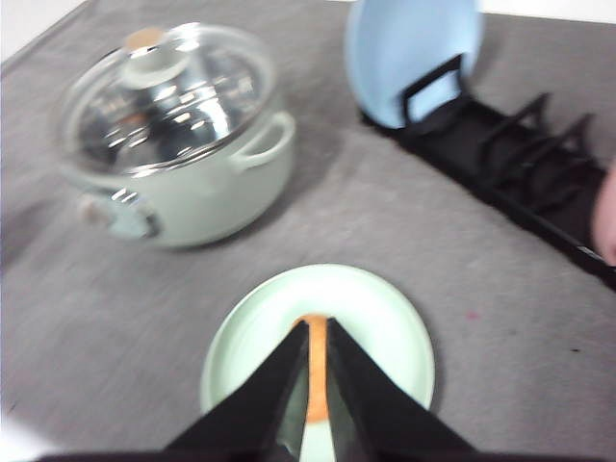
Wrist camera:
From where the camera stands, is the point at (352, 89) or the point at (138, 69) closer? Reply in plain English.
Looking at the point at (352, 89) and the point at (138, 69), the camera sits closer to the point at (138, 69).
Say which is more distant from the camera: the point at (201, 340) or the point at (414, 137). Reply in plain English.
Of the point at (201, 340) and the point at (414, 137), the more distant from the viewpoint is the point at (414, 137).
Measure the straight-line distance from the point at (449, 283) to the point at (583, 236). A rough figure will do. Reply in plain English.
distance from the point at (449, 283) to the point at (583, 236) is roughly 14 cm
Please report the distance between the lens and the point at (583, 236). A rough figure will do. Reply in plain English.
In this image, the depth of the point at (583, 236) is roughly 44 cm.
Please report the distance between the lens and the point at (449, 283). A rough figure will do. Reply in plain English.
The point at (449, 283) has a depth from the camera of 44 cm.
